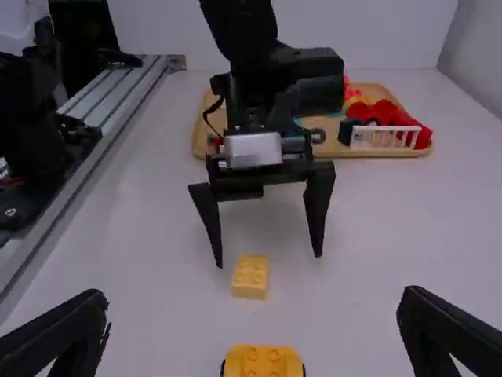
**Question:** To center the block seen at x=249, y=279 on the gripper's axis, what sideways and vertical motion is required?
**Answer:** Move 3 mm left and 126 mm down.

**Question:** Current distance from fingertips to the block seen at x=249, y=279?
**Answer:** 198 mm, roughly.

